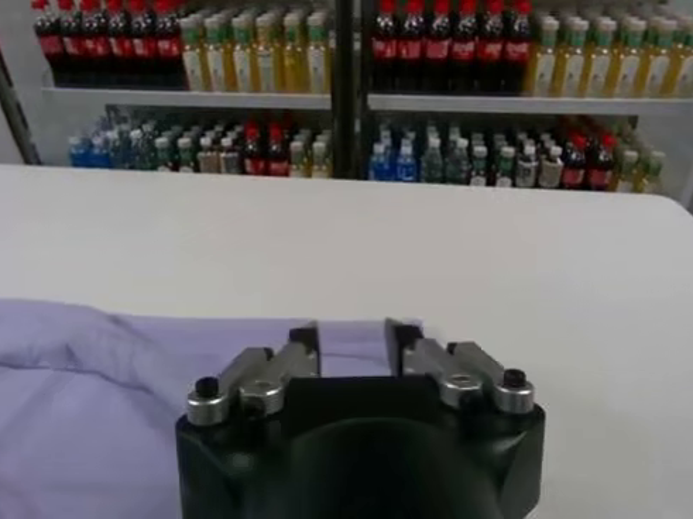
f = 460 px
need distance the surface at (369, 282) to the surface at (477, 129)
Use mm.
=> It comes to 1246 millimeters.
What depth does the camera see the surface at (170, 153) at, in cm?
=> Approximately 147.7 centimeters.
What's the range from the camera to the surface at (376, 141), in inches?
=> Close to 57.5 inches.
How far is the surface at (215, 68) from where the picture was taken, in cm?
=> Roughly 133.0 centimeters.
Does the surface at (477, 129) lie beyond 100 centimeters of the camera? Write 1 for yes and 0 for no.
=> 1
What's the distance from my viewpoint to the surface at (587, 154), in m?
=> Approximately 1.324 meters.
